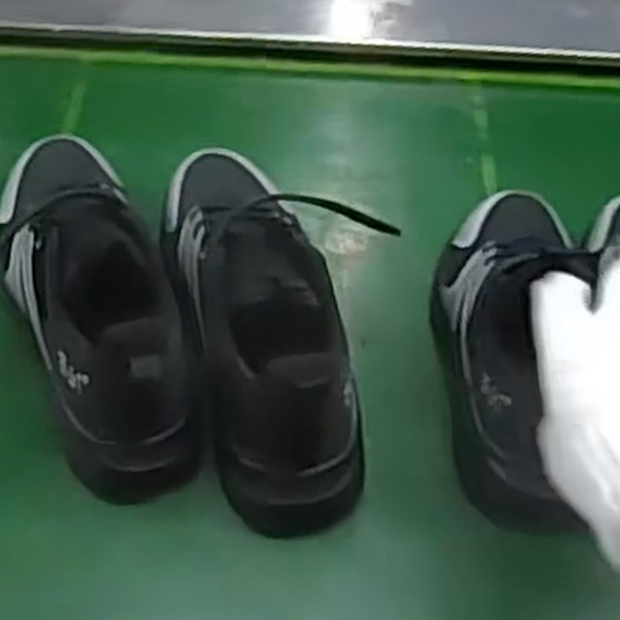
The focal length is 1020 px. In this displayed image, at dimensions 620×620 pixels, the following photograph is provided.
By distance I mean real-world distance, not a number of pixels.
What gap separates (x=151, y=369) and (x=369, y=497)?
177 mm

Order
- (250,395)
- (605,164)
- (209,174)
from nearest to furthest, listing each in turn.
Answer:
(250,395) < (209,174) < (605,164)

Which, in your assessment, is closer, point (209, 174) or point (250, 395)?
point (250, 395)

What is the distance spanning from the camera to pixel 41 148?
2.335 feet

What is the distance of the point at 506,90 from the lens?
86.1cm

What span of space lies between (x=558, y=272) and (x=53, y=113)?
447 mm

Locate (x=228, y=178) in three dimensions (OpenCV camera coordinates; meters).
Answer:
(-0.056, -0.091, 0.699)

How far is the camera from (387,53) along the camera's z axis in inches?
34.79

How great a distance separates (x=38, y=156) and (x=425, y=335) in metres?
0.30

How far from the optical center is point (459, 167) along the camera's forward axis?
0.80 metres

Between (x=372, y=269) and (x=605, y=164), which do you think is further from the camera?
(x=605, y=164)

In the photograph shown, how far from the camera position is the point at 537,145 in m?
0.83

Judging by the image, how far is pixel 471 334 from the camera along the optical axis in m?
0.62

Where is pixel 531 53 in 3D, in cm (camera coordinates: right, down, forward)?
(19.3, -22.6, 90.5)

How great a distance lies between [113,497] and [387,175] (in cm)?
34.0

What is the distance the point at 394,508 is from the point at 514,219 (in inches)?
8.45

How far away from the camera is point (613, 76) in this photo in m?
0.89

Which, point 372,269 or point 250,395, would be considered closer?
point 250,395

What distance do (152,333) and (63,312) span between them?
77 millimetres

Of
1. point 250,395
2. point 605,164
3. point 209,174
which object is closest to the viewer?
point 250,395

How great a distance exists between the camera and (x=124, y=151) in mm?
783

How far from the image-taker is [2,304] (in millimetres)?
667

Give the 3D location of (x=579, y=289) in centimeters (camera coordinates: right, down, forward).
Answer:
(13.3, -1.1, 52.3)
